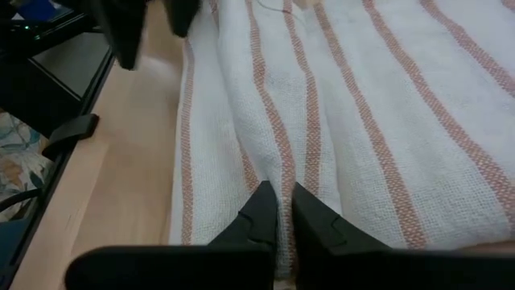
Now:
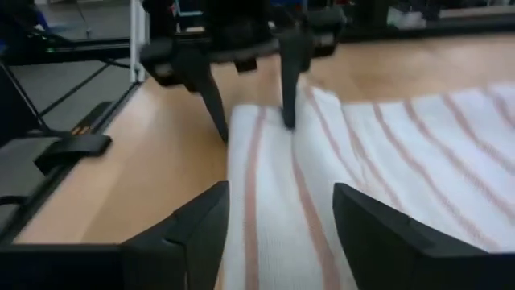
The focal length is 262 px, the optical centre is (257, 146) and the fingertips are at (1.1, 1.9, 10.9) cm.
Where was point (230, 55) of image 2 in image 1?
out of view
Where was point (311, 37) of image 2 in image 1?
out of view
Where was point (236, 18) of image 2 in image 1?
out of view
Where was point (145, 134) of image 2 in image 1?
[126, 101]
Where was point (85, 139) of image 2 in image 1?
[77, 123]
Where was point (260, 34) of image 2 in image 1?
out of view
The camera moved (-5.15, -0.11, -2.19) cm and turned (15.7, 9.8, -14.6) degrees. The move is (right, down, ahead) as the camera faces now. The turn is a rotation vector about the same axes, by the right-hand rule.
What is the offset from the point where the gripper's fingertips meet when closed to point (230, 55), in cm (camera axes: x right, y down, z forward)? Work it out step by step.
Same point in image 1: out of view, so can't triangulate
Depth by eye ≈ 24.4 cm
Right of the camera = (x - centre x) * depth / focal length = (230 - 257) * 24.4 / 262 = -2.5 cm
Down from the camera = (y - centre y) * depth / focal length = (55 - 146) * 24.4 / 262 = -8.5 cm
Offset = (right, down, depth) - fingertips = (-2.5, -8.5, 24.4) - (1.1, 1.9, 10.9) = (-3.6, -10.4, 13.5) cm
Would the fingertips close on that exact spot? no
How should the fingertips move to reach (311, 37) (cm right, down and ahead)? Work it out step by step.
Same point in image 1: out of view, so can't triangulate
Depth by eye ≈ 23.2 cm
Right of the camera = (x - centre x) * depth / focal length = (311 - 257) * 23.2 / 262 = 4.8 cm
Down from the camera = (y - centre y) * depth / focal length = (37 - 146) * 23.2 / 262 = -9.7 cm
Offset = (right, down, depth) - fingertips = (4.8, -9.7, 23.2) - (1.1, 1.9, 10.9) = (3.7, -11.6, 12.3) cm
Would the fingertips close on that exact spot? no
